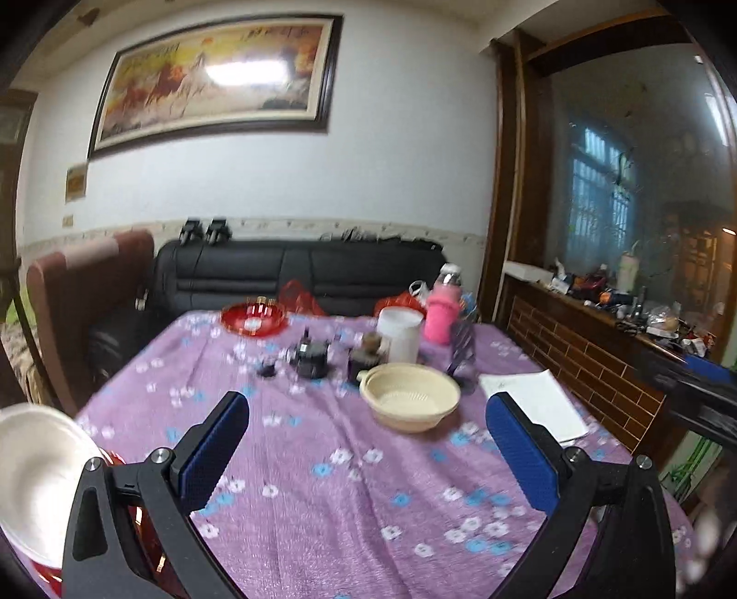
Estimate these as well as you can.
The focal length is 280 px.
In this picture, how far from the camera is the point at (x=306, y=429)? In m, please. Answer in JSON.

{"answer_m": 0.36}

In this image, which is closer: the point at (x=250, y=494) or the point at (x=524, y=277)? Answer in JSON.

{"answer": "point at (x=250, y=494)"}

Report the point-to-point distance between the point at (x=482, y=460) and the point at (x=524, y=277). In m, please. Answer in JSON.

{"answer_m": 1.17}

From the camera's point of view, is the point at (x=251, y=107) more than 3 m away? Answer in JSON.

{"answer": false}

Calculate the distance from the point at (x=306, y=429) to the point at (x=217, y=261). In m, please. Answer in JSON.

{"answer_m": 1.32}

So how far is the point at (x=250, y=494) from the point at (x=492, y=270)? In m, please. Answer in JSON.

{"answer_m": 1.76}

